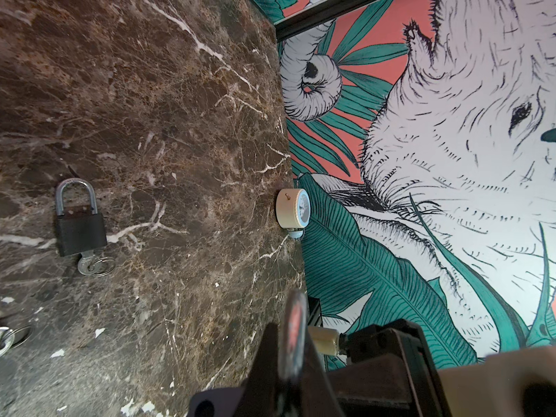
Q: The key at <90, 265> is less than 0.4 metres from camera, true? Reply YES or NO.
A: YES.
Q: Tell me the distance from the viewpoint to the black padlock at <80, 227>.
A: It's about 20.0 centimetres away.
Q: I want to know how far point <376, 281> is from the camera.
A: It's about 63.1 centimetres away.
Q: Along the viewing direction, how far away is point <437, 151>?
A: Approximately 51.8 centimetres.
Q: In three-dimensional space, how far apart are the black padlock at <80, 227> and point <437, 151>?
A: Straight line: 63.1 centimetres.
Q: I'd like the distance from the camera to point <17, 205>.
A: About 17.7 centimetres from the camera.
